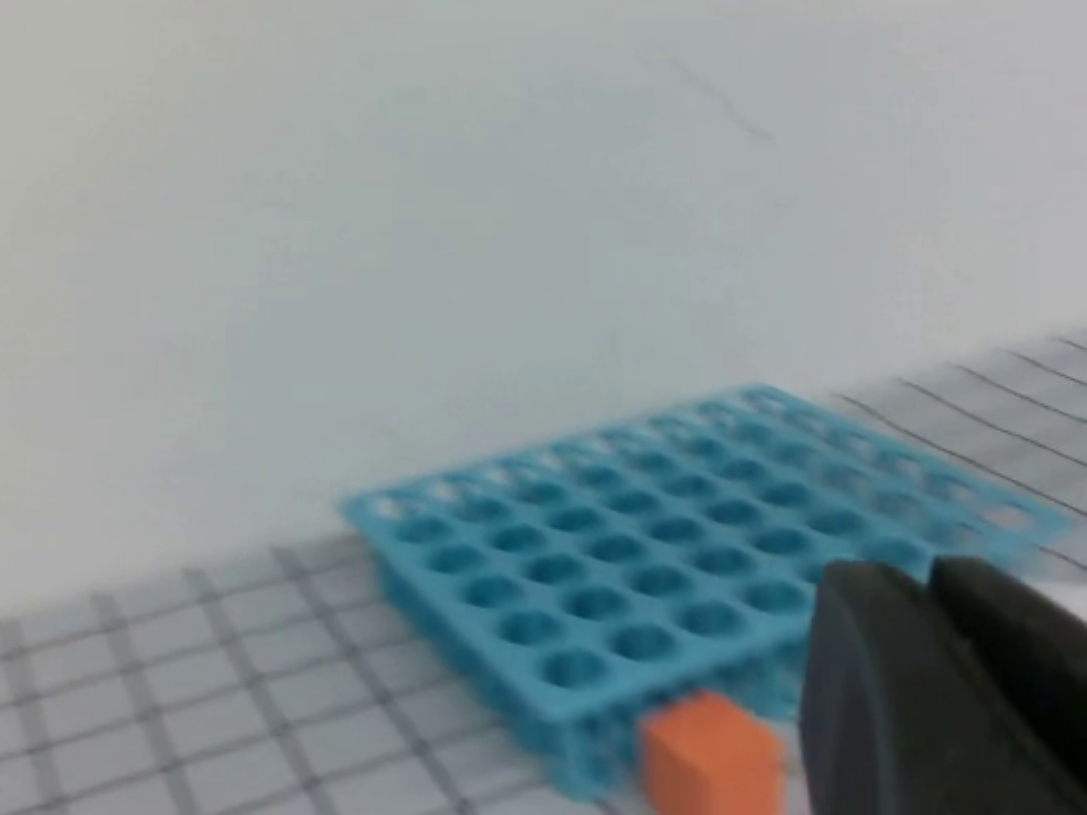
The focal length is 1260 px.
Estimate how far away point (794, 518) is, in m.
0.58
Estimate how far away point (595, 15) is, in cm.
68.4
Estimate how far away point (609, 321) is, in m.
0.74
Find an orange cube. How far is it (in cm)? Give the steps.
Location: (711, 758)
Edge pixels: (644, 753), (781, 753)
Span in pixels = 781 - 644 = 137 px
True span ≈ 4.8 cm
Distance = focal length * true span / span in pixels = 1260 * 4.8 / 137 = 44.1 cm
